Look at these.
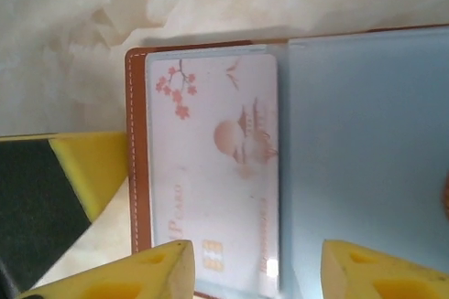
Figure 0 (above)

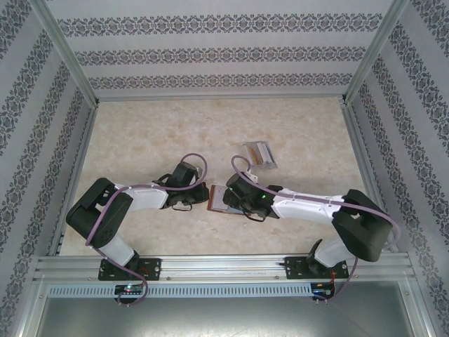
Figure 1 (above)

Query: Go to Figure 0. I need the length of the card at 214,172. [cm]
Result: 9.5 centimetres
